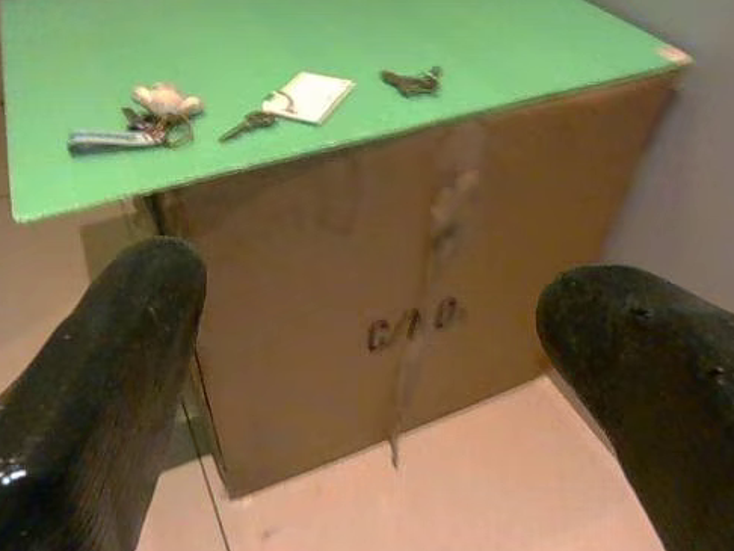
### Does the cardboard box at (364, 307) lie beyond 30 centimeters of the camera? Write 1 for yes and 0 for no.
1

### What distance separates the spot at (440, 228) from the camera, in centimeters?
The spot at (440, 228) sits about 61.0 centimeters away.

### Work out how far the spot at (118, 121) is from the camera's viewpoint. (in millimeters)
I'd say 505 millimeters.

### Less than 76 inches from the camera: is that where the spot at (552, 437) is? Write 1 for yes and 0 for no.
1

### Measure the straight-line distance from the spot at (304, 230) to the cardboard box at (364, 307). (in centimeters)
14.8 centimeters or so.

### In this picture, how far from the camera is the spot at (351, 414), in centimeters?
Looks like 80.0 centimeters.

